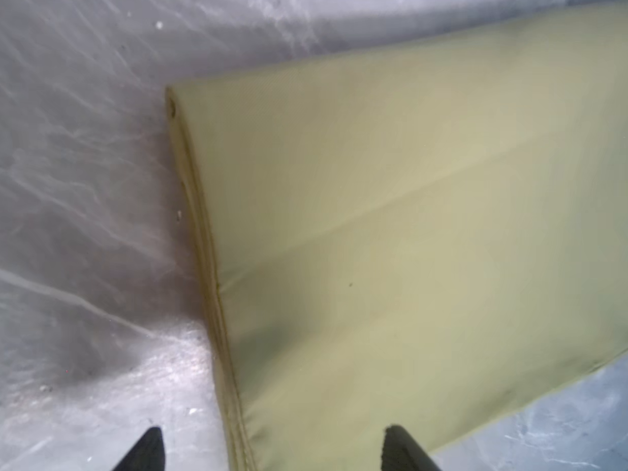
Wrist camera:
3D dist the point at (342, 450) to the point at (463, 374): 0.070 m.
estimated depth of the point at (166, 223): 0.108 m.
depth of the point at (142, 190): 0.103 m.
the point at (463, 374) to the point at (454, 161) depth separation: 0.036 m.
